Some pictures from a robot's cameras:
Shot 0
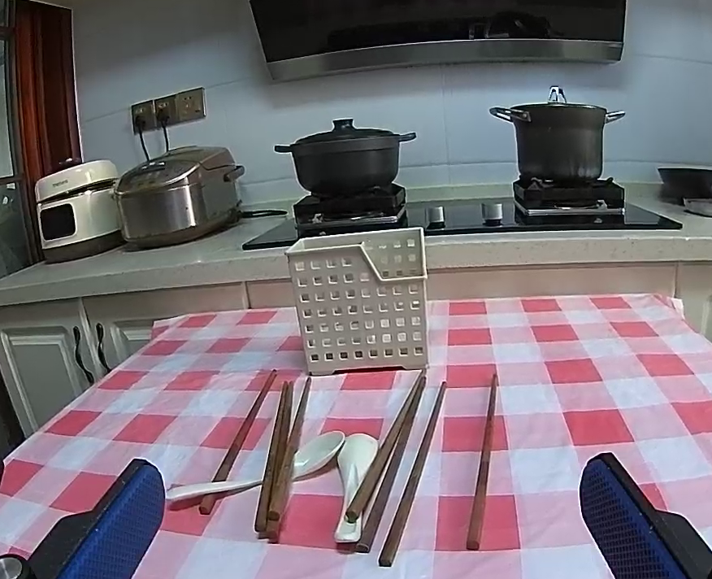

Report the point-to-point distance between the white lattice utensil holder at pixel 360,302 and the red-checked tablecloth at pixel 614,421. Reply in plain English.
The real-world distance between the white lattice utensil holder at pixel 360,302 and the red-checked tablecloth at pixel 614,421 is approximately 11.5 inches.
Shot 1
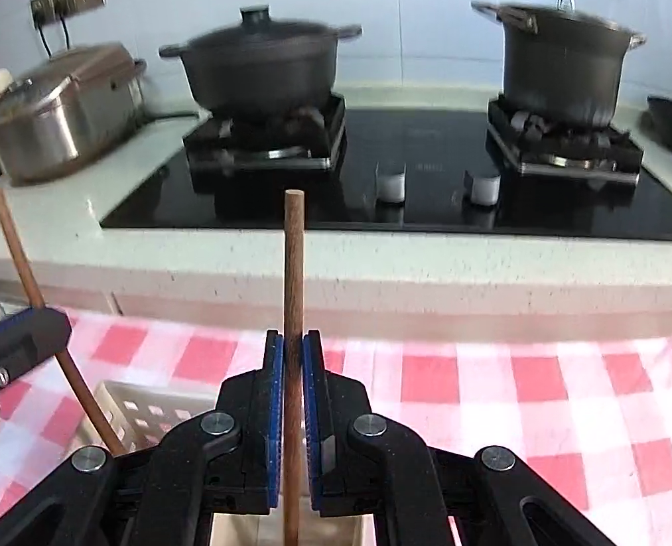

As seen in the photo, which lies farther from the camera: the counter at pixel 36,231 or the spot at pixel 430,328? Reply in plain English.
Comparing the spot at pixel 430,328 and the counter at pixel 36,231, the more distant object is the counter at pixel 36,231.
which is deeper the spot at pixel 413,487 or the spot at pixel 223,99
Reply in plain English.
Looking at the spot at pixel 413,487 and the spot at pixel 223,99, the one further back is the spot at pixel 223,99.
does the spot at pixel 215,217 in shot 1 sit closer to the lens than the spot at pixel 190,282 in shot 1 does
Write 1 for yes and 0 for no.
0
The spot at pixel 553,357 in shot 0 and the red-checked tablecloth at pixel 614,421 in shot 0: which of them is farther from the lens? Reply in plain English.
Of the pair the spot at pixel 553,357 in shot 0 and the red-checked tablecloth at pixel 614,421 in shot 0, the one farther out is the spot at pixel 553,357 in shot 0.
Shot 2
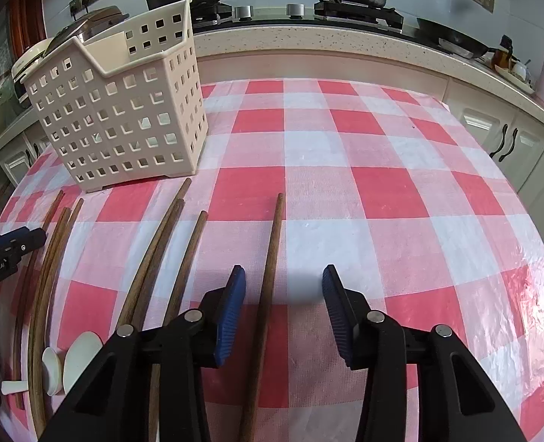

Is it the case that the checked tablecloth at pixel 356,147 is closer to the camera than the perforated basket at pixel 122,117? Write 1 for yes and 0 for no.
0
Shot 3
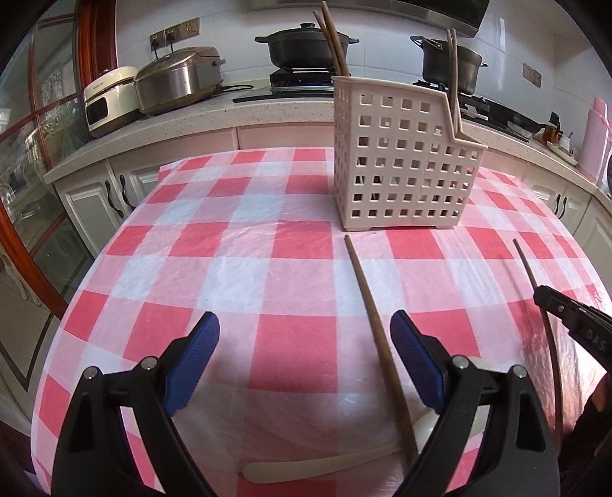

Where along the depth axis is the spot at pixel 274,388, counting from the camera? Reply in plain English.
From the lens, the spot at pixel 274,388 is about 5.1 inches away.
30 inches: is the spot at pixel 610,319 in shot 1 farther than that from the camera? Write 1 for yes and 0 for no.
0
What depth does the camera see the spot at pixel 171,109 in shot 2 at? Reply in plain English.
The spot at pixel 171,109 in shot 2 lies at roughly 5.5 inches from the camera.
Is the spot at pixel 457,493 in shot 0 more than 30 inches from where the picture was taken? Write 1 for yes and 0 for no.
0
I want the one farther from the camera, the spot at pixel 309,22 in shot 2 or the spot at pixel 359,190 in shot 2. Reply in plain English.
Of the spot at pixel 309,22 in shot 2 and the spot at pixel 359,190 in shot 2, the camera is farther from the spot at pixel 309,22 in shot 2.
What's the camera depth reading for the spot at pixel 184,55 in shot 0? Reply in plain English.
The spot at pixel 184,55 in shot 0 has a depth from the camera of 52.6 inches.
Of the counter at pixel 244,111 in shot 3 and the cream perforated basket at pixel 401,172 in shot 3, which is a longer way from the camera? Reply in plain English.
Of the two, the counter at pixel 244,111 in shot 3 and the cream perforated basket at pixel 401,172 in shot 3, the farther is the counter.
